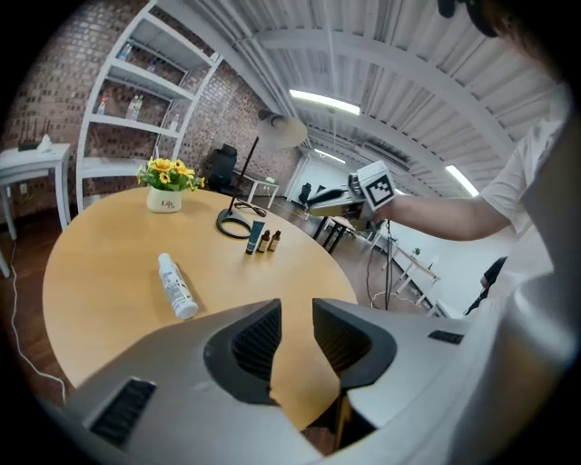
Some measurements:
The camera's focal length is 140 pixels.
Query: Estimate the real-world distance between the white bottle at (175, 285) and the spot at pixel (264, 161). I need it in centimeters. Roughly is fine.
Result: 421
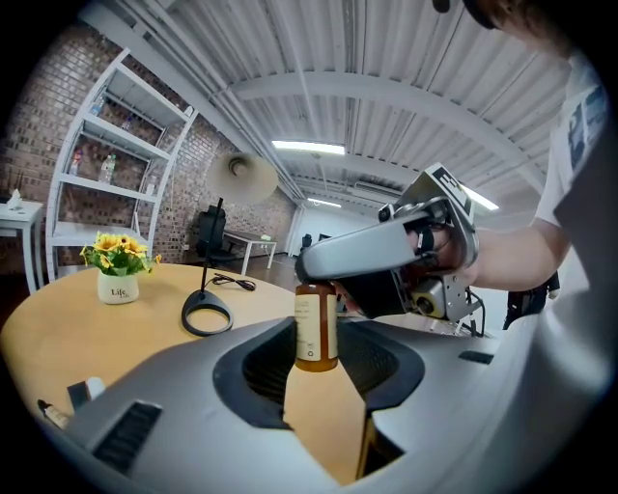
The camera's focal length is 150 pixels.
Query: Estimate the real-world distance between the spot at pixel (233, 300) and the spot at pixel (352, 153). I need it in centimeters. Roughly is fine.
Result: 331
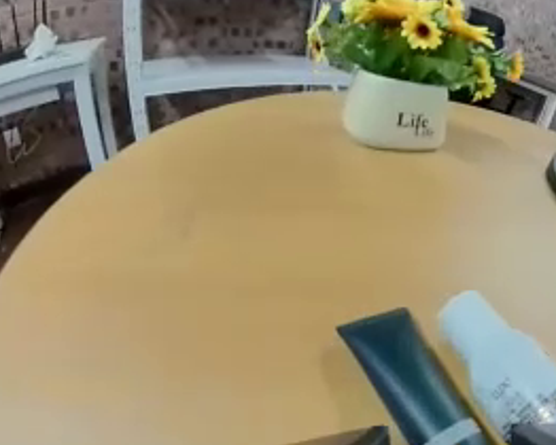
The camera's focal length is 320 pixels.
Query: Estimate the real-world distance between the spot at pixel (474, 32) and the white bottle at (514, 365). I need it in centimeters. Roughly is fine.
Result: 34
